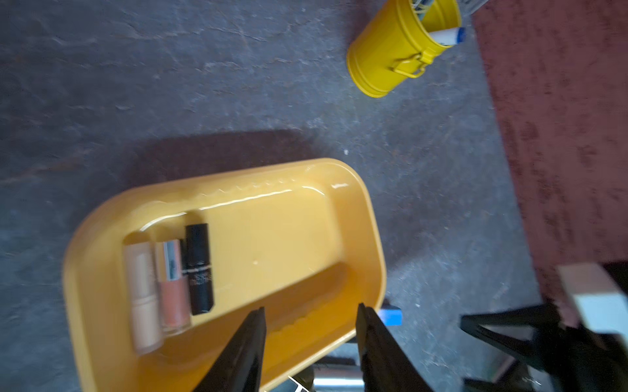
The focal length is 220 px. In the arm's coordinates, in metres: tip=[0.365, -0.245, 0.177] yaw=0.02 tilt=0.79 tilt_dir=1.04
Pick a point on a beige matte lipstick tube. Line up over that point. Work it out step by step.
Beige matte lipstick tube: pixel (147, 332)
Spot straight below the gripper: (242, 271)
Offset right in the picture: about -0.076 m
Offset up in the picture: about -0.038 m
Picture right, in the arm's axes = (cos(yaw), sin(yaw)) = (cos(0.02), sin(0.02)) = (1.000, 0.020)
Picture up, in the arm's axes = (-sin(yaw), cos(yaw)) = (-0.020, 1.000)
Move = offset right * picture right + offset up * picture up = -0.076 * (1.000, 0.020) + (-0.038) * (-0.020, 1.000) = (-0.075, -0.040) m
Target = tip + move = (0.365, -0.245) + (-0.075, -0.040) = (0.290, -0.285) m
Length of the move = sqrt((-0.075)^2 + (-0.040)^2) = 0.085 m
Lined up already (within 0.02 m)? 0.085 >= 0.02, so no
